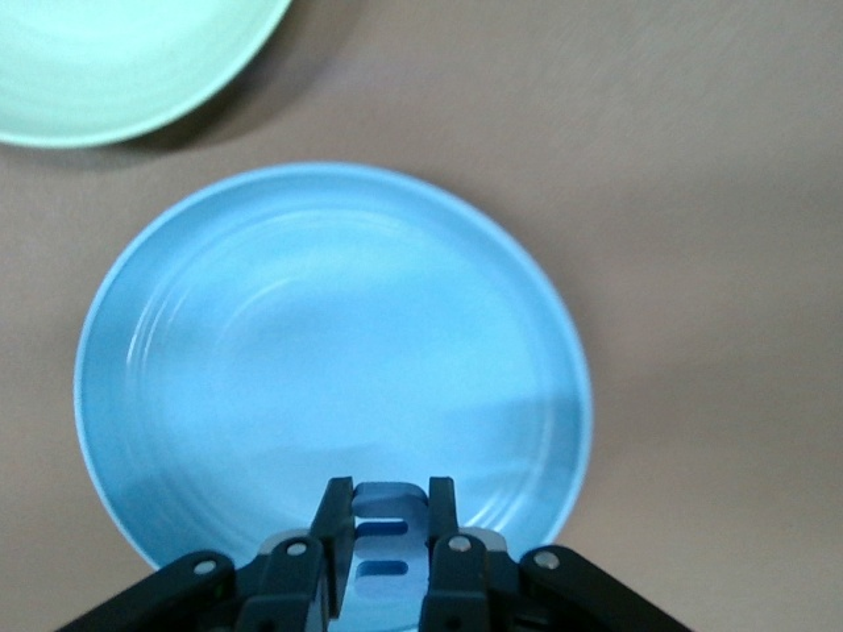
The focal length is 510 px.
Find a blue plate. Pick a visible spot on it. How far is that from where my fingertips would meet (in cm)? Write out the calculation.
Where the fingertips would meet: pixel (390, 503), depth ≈ 16.4 cm
Blue plate: pixel (311, 323), depth ≈ 20.5 cm
Ahead = object depth − fingertip depth = 20.5 − 16.4 = 4.1 cm
Right of the fingertips ≈ -3.5 cm
Down from the fingertips ≈ -5.8 cm
Total distance = √(ahead² + right² + down²) = √(4.1² + (-3.5)² + (-5.8)²) = 7.9 cm
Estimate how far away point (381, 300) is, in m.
0.202
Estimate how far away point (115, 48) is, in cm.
18.9
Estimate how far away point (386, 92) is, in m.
0.191
